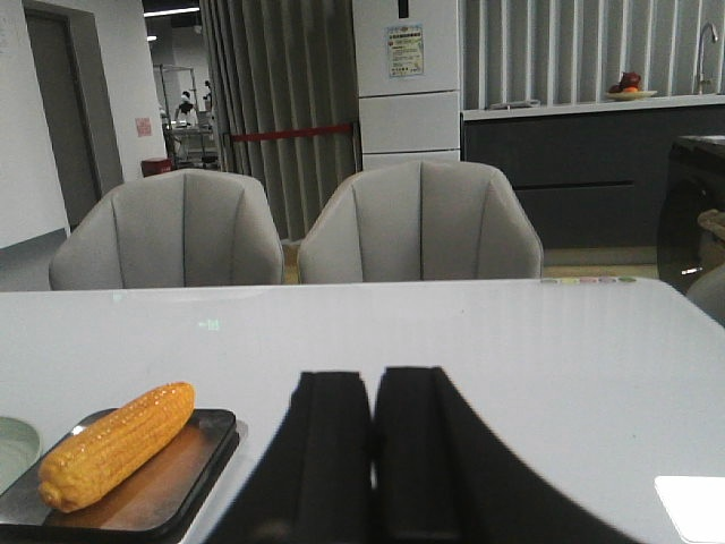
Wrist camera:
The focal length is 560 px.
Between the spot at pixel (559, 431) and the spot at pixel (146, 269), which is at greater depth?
spot at pixel (146, 269)

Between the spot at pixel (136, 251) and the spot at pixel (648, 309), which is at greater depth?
spot at pixel (136, 251)

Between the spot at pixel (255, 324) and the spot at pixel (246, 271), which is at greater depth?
spot at pixel (246, 271)

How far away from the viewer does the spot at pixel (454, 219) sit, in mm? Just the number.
1168

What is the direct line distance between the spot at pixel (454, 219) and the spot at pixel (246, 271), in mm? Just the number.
454

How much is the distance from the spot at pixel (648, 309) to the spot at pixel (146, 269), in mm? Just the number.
997

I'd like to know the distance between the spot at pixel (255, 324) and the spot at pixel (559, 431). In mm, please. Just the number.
432

